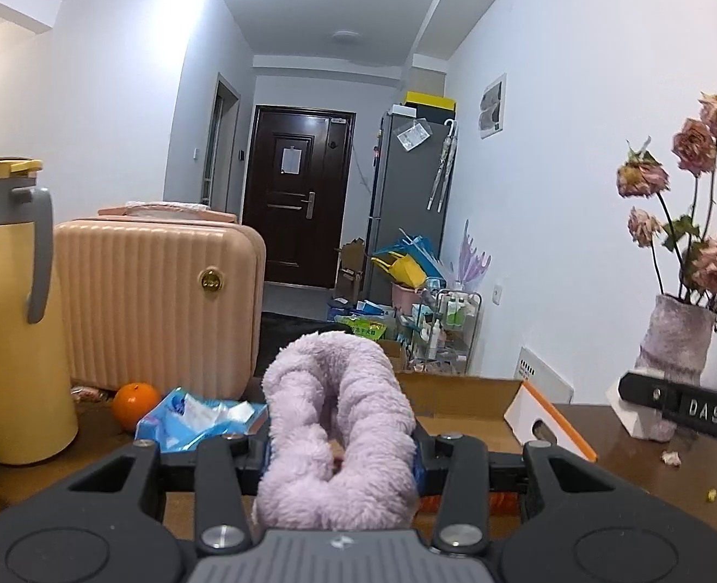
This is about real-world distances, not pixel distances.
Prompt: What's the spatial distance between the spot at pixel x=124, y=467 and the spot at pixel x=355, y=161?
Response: Roughly 470.6 centimetres.

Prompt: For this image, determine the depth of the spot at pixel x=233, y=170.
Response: Roughly 398.0 centimetres.

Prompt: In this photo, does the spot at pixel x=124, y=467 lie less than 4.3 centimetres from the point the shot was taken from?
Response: No.

